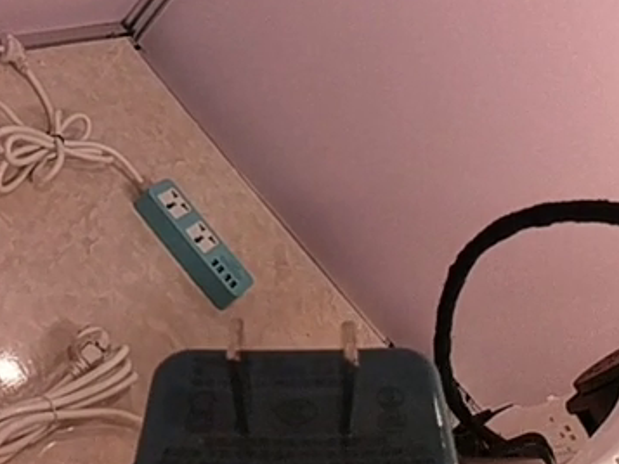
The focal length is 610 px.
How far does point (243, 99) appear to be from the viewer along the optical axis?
92.2 centimetres

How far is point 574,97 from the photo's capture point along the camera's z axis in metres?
0.744

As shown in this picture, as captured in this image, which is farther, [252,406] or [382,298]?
[382,298]

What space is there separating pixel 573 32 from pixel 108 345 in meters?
0.660

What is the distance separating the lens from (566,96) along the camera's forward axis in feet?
2.451

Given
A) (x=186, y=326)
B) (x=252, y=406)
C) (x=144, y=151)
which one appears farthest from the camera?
(x=144, y=151)

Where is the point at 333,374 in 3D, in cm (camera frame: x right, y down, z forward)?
(0.3, 1.9, 7.9)

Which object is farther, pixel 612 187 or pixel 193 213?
pixel 612 187

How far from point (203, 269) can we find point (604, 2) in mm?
598

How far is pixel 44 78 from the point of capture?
681mm

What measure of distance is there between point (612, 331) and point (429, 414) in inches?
34.58

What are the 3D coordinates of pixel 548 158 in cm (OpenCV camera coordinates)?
(32.5, -9.5, 78.4)

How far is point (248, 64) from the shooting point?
899 millimetres

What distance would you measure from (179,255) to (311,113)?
0.328 m

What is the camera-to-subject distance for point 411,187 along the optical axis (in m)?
0.872

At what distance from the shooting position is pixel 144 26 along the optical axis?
3.040 ft

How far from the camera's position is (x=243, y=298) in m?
0.724

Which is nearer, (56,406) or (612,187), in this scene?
(56,406)

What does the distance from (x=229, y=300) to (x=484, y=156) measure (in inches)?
15.78

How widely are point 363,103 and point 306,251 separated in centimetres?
22.7

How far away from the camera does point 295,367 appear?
3.15 inches

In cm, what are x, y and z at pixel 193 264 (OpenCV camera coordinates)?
(-12.9, 3.6, 67.3)

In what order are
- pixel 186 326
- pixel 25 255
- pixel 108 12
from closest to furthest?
pixel 25 255
pixel 186 326
pixel 108 12
